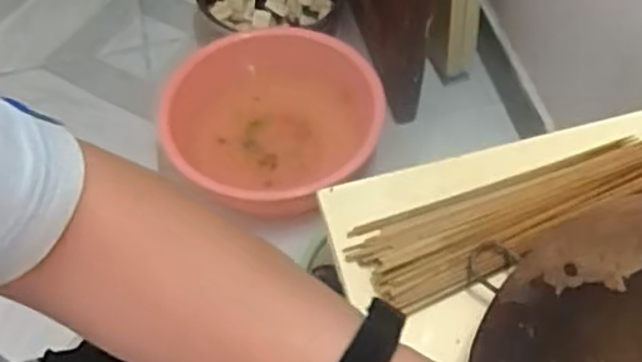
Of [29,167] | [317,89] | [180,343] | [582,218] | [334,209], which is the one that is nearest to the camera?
[29,167]

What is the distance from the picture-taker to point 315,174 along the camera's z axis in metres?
1.214

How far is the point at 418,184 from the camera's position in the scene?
1.959 feet

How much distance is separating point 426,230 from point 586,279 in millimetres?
118

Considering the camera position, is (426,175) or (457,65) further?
(457,65)

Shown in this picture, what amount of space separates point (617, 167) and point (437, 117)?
2.655 ft

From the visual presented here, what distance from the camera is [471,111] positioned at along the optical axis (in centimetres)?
136.5

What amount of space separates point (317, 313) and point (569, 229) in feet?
0.811

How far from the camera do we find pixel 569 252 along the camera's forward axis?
51.9cm

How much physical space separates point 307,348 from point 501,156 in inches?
12.25

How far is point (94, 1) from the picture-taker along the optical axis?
149.5 cm

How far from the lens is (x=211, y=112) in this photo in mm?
1241

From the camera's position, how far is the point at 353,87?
1228mm

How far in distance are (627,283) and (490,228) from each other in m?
0.101

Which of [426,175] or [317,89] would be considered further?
[317,89]

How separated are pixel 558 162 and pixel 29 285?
0.412 metres

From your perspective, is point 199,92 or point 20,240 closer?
point 20,240

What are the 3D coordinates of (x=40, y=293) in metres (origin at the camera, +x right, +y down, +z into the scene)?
(-0.135, 0.054, 0.366)

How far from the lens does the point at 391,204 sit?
0.592 m

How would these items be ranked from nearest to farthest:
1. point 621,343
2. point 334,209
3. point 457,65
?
point 621,343, point 334,209, point 457,65

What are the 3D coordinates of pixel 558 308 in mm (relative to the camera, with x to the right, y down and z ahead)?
(155, 83, 492)

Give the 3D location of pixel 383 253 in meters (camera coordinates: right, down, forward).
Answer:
(0.046, 0.053, 0.552)

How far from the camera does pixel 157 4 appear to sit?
1.476m
